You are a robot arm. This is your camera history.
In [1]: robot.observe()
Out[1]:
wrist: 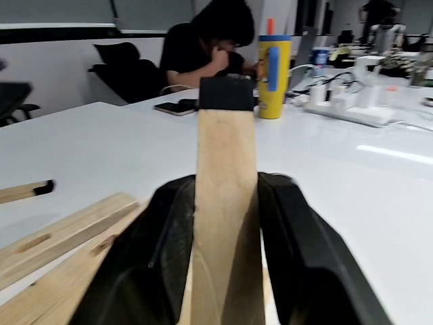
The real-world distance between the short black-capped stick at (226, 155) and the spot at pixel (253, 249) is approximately 0.04 m.
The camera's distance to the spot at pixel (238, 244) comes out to 0.08 m.
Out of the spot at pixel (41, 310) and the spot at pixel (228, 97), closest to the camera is the spot at pixel (228, 97).
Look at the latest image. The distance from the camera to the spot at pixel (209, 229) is 0.08 m.
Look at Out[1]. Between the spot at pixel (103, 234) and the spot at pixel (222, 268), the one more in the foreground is the spot at pixel (222, 268).
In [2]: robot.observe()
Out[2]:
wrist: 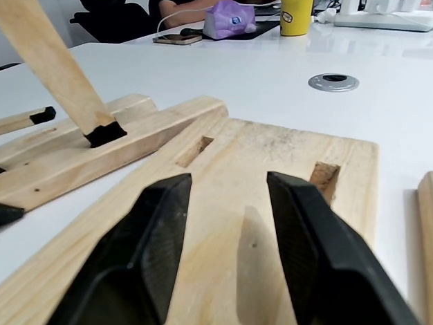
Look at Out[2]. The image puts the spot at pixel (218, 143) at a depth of 0.16 m.
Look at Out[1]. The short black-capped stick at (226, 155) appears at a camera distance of 0.09 m.
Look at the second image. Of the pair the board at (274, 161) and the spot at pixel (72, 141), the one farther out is the spot at pixel (72, 141).
